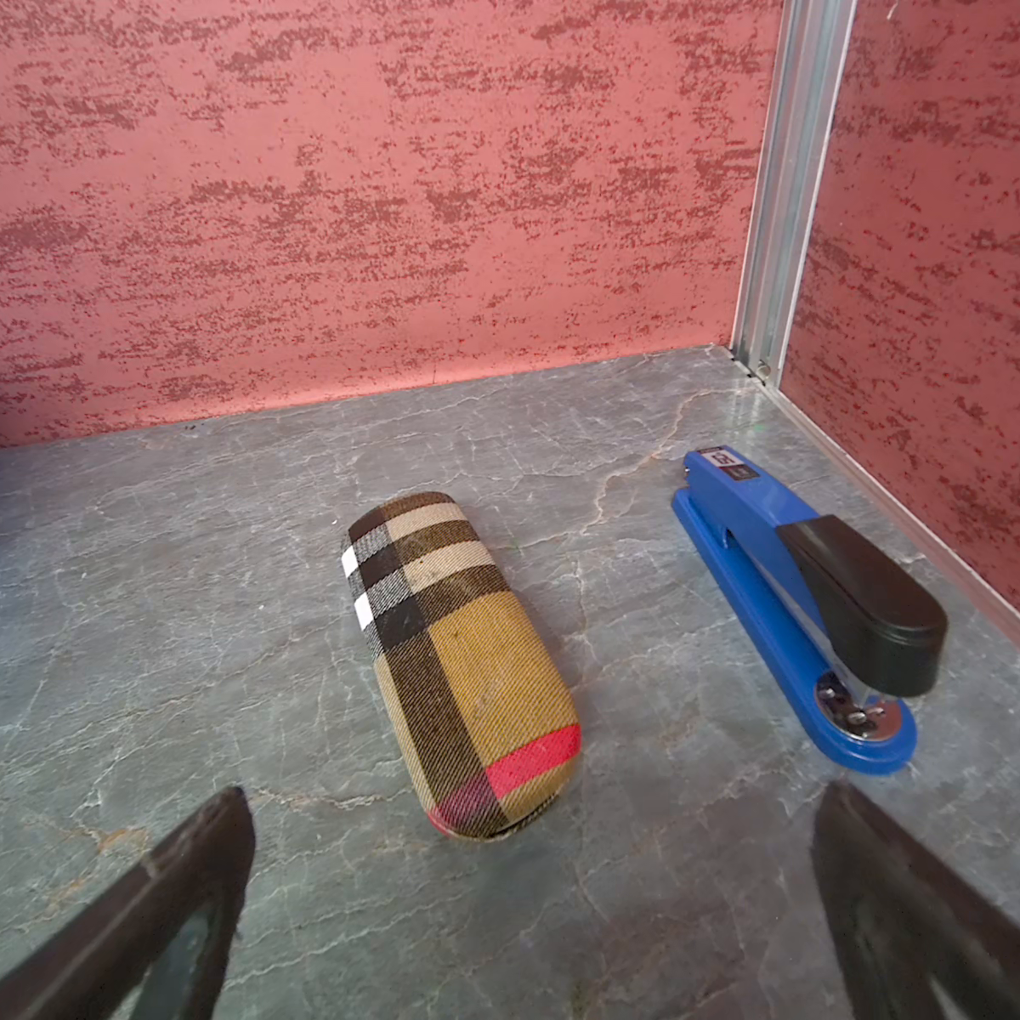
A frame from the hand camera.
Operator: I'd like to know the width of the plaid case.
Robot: 2.3 inches
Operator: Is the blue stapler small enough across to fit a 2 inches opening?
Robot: no
